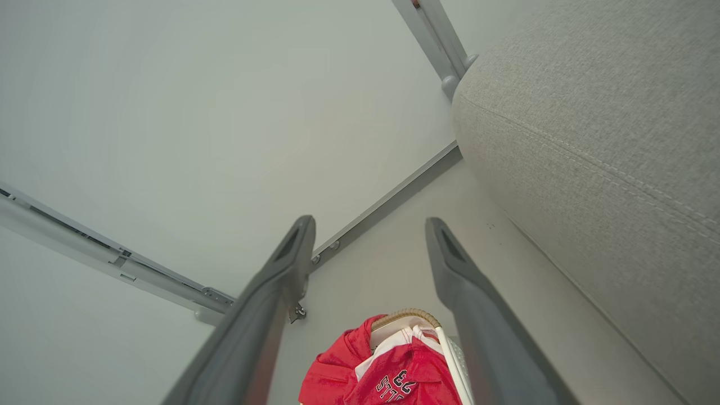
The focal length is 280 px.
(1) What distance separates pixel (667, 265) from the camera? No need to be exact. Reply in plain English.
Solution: Roughly 0.17 m.
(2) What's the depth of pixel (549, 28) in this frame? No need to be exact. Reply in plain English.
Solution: Roughly 0.30 m.
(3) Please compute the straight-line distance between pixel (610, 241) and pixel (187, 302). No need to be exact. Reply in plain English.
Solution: Somewhere around 1.03 m.
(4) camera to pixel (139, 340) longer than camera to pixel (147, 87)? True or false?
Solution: True.
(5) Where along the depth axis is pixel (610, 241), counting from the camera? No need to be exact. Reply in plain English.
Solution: Maybe 0.21 m.
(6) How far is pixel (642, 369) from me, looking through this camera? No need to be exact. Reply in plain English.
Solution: That's 0.36 m.
